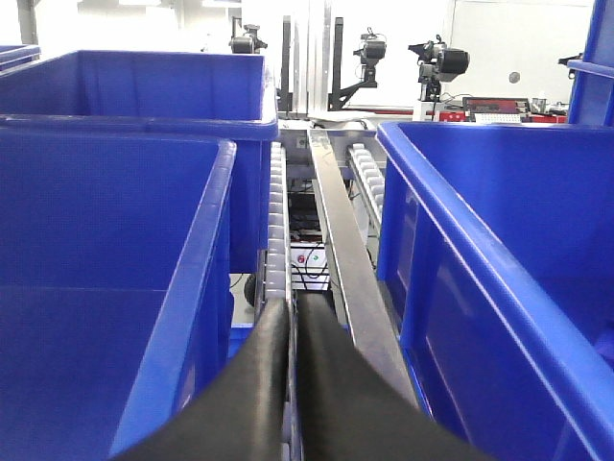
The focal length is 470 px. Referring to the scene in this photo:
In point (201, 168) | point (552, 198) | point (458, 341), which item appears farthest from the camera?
point (552, 198)

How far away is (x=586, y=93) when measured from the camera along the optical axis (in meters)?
0.929

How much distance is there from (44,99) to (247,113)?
0.332m

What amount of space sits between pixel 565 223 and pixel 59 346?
19.97 inches

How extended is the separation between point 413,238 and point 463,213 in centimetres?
11.6

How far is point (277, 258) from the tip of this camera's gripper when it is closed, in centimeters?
45.0

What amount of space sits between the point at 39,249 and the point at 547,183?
50.7 cm

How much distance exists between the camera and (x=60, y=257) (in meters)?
0.463

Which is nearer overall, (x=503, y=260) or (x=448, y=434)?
(x=448, y=434)

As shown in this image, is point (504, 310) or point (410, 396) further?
point (410, 396)

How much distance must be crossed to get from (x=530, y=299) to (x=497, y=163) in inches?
12.03

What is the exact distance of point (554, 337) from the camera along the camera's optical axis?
18.2 centimetres

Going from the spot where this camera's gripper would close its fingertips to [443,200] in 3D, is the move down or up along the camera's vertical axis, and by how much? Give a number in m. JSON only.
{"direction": "up", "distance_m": 0.037}

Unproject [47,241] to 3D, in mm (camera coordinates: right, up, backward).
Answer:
(-235, -29, -456)

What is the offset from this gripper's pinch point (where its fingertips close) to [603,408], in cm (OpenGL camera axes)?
(9.8, -3.3, -3.1)

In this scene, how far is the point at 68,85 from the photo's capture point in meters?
0.817

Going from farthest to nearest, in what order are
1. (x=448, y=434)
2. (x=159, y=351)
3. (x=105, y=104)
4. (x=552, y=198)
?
(x=105, y=104) > (x=552, y=198) > (x=159, y=351) > (x=448, y=434)

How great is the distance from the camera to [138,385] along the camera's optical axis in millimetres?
171

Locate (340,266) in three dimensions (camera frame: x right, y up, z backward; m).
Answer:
(0.048, -0.060, -0.508)

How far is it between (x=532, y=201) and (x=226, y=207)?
0.328 meters

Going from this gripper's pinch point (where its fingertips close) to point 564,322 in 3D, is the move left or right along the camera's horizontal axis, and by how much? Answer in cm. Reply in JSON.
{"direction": "right", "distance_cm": 10.7}

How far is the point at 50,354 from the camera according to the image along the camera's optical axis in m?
0.399

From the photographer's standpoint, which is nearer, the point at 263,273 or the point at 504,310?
the point at 504,310

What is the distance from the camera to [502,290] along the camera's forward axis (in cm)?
21.4

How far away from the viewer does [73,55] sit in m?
0.841

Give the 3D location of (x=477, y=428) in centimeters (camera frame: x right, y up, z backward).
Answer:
(11.0, -13.2, -29.0)

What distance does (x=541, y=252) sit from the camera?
522 mm
